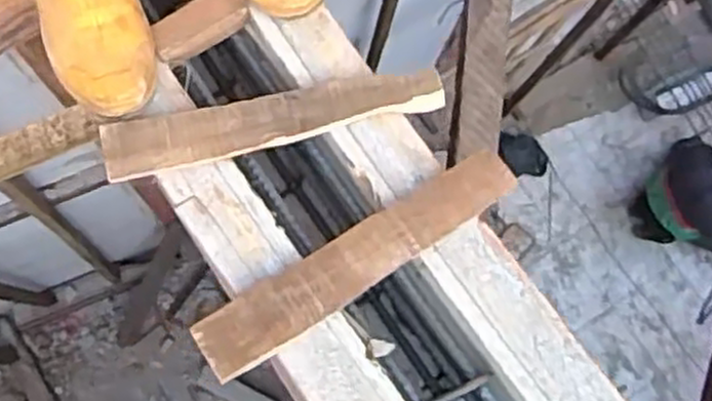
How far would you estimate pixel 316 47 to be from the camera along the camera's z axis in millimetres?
814

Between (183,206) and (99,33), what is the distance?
0.183 m

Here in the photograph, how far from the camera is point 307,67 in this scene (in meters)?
0.808

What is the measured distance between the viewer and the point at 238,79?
39.73 inches

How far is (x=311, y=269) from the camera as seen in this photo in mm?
748

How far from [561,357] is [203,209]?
36.2cm

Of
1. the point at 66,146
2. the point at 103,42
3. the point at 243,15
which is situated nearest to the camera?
the point at 103,42

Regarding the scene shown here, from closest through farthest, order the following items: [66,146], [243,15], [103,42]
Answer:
[103,42] < [243,15] < [66,146]

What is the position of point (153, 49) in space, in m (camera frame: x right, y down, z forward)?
(-0.199, -0.148, 0.767)

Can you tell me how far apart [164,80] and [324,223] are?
12.74 inches

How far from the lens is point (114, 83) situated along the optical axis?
28.83 inches

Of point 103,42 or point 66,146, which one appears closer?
point 103,42

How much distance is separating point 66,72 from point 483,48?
2.159ft

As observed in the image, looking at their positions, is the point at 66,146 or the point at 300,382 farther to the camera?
the point at 66,146

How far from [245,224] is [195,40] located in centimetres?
19.3

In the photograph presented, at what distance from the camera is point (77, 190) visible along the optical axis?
93.82 inches

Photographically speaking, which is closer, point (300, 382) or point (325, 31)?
point (300, 382)

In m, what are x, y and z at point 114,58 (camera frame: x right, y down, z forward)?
(-0.228, -0.134, 0.733)

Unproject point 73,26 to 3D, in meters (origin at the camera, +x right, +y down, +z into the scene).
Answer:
(-0.267, -0.165, 0.730)

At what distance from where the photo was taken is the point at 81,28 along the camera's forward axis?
727 mm

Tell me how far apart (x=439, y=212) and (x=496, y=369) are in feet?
0.508

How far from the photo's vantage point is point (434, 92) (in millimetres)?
800

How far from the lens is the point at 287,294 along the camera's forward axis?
0.737 m
